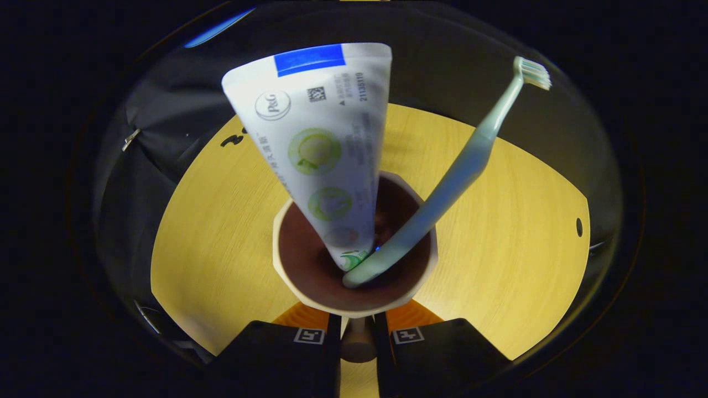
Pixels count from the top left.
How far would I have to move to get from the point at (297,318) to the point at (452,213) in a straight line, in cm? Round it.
approximately 20 centimetres
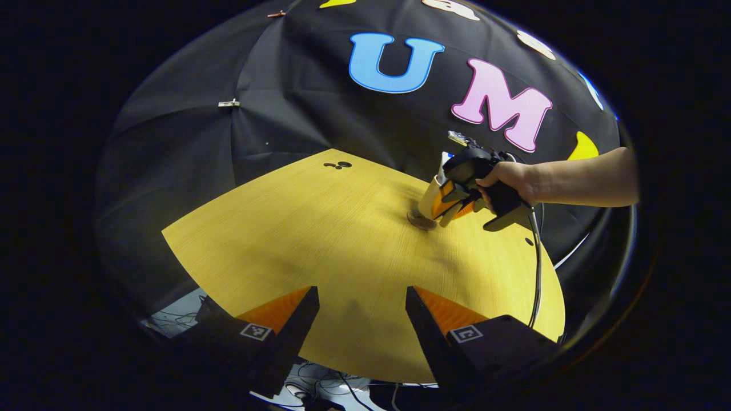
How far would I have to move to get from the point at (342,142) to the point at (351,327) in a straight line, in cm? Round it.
approximately 74 centimetres
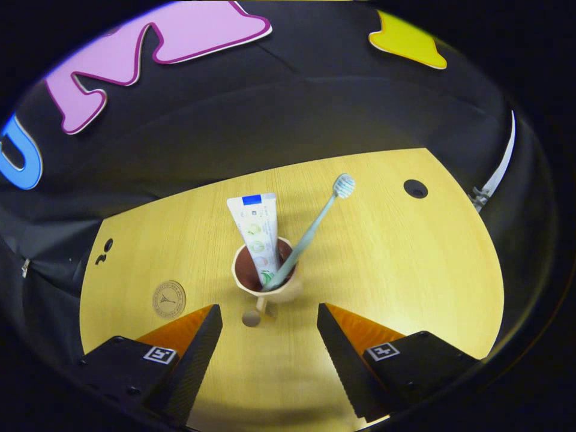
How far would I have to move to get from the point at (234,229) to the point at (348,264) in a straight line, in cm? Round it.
approximately 22 centimetres
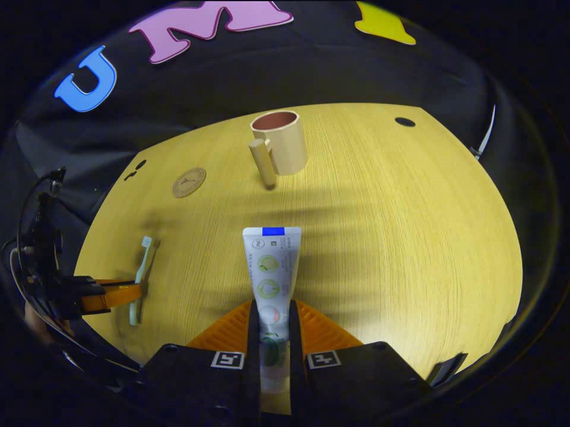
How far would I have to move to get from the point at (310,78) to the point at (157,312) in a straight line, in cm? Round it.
approximately 67 centimetres
